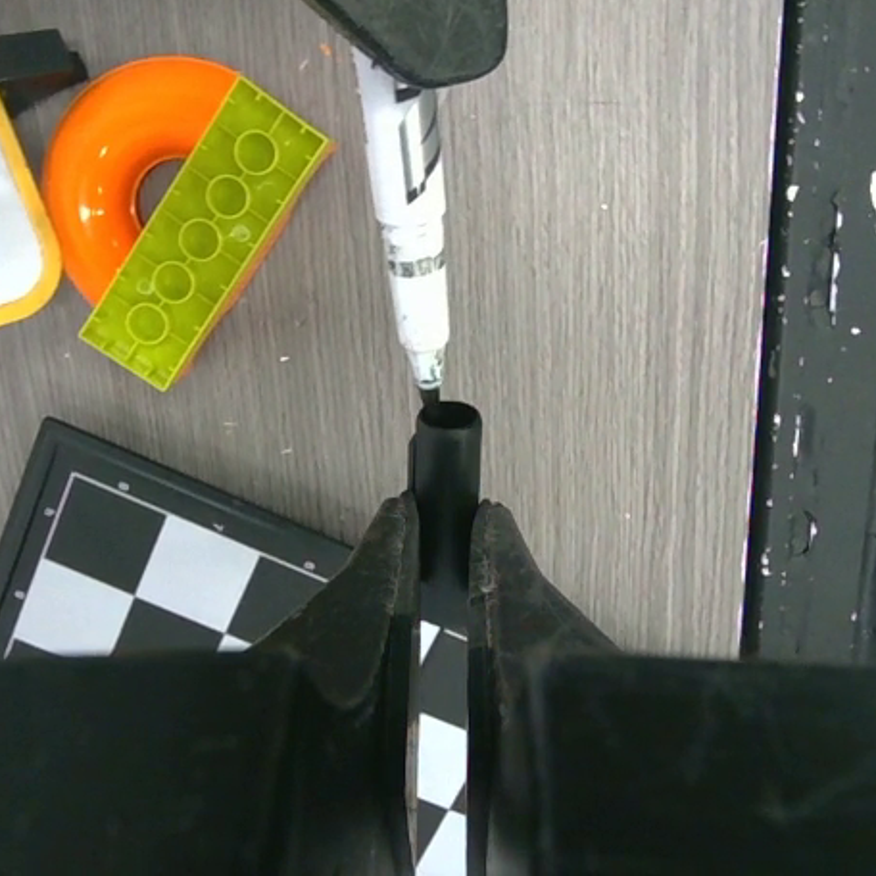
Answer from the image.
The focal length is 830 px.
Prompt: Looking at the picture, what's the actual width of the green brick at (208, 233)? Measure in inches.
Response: 1.4 in

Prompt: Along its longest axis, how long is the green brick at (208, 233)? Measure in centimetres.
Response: 9.6 cm

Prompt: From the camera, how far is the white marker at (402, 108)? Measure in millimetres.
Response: 102 mm

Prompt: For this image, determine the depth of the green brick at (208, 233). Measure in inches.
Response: 10.2 in

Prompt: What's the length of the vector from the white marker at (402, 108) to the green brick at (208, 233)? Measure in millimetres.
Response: 173 mm

